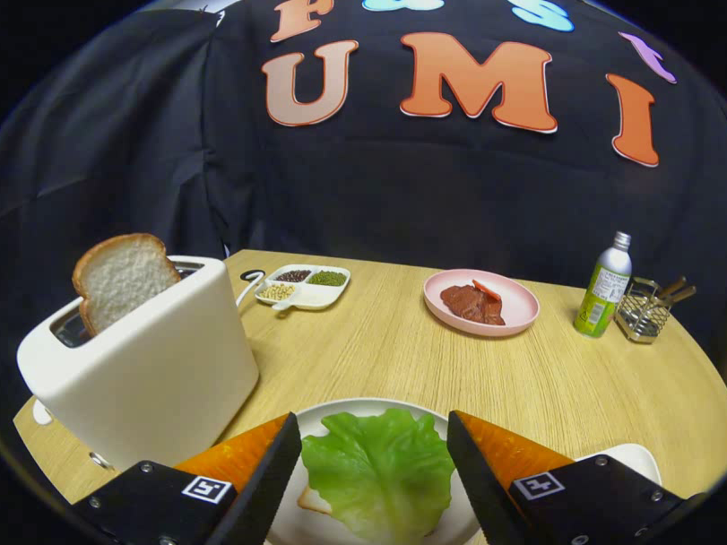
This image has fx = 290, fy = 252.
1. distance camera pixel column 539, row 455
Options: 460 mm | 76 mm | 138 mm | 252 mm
76 mm
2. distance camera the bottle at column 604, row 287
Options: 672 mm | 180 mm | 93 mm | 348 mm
348 mm
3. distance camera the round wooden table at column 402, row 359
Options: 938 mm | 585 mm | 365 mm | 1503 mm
365 mm
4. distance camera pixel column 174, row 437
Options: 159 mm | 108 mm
159 mm
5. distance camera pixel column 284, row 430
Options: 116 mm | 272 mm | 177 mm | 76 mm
116 mm
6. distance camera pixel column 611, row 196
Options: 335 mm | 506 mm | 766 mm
506 mm
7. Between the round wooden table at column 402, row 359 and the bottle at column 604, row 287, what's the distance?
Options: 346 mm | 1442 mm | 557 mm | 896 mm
346 mm
